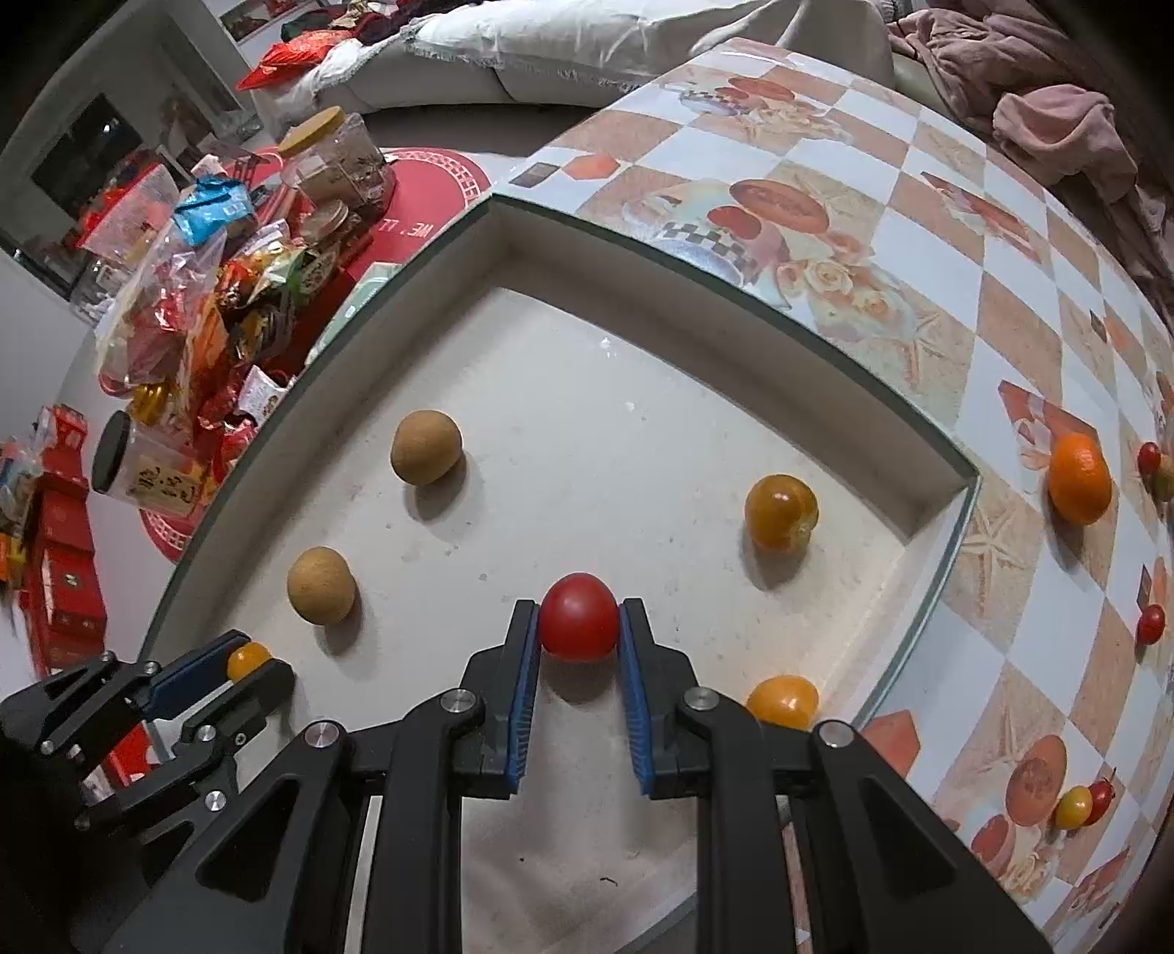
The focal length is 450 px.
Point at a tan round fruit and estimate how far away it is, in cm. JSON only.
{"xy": [320, 584], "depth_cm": 13.0}
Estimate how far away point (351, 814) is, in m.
0.06
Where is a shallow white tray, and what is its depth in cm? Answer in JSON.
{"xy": [621, 395], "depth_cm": 15.5}
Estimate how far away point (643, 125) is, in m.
0.21
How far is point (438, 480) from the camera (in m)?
0.16
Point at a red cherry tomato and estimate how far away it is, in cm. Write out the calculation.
Position in the image: (577, 614)
Opposite edges: (578, 573), (578, 662)
Apparent size = 662 - 573 = 89 px
Real size ~ 2.4 cm
Distance from the camera = focal length * real size / apparent size = 450 * 2.4 / 89 = 12.1 cm
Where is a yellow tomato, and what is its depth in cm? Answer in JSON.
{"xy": [784, 700], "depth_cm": 10.5}
